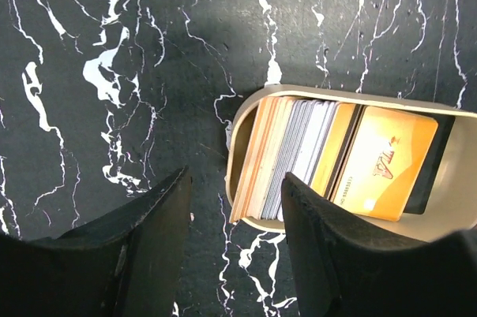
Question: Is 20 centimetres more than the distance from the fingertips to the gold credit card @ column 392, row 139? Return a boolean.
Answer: true

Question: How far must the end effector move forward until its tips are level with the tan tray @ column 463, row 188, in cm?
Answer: 4.2 centimetres

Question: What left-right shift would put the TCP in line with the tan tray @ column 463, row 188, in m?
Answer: right 0.177 metres

